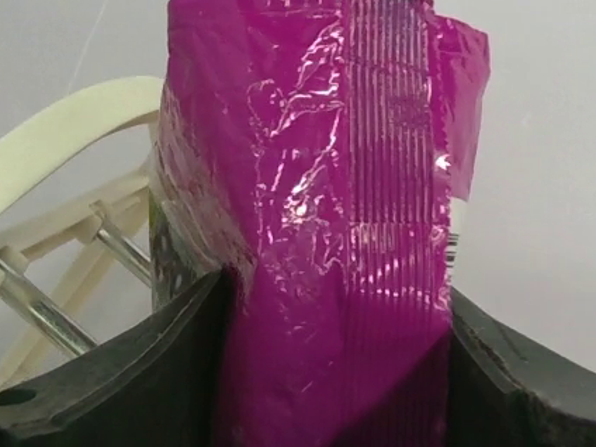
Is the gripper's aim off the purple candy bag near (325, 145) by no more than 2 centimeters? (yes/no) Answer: no
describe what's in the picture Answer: A shiny magenta plastic packet is held between dark gripper fingers, with a cream-coloured frame with metal rods on the left and a plain pale background.
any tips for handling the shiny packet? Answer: Grip gently, don't puncture the film.
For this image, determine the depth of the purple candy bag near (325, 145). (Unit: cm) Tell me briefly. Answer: Depth: 11.6 centimeters.
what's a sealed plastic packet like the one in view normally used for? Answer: It holds a packaged product and keeps it clean and protected until it's opened.
